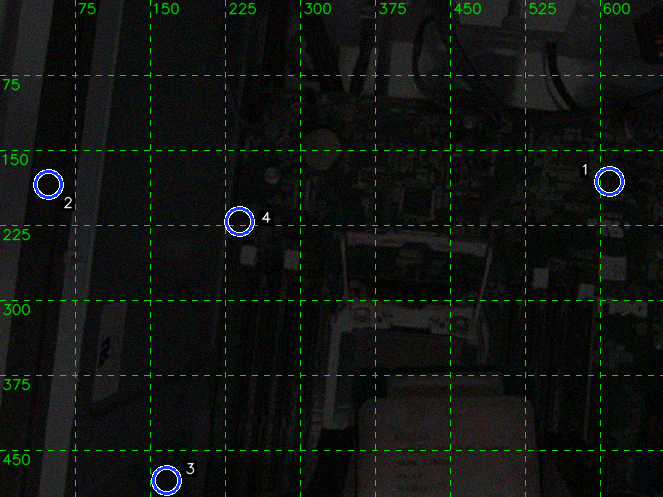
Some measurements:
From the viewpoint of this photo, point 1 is 291 millimeters away.
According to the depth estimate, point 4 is 316 millimeters from the camera.
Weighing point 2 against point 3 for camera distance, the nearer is point 2.
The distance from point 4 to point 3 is 119 millimeters.
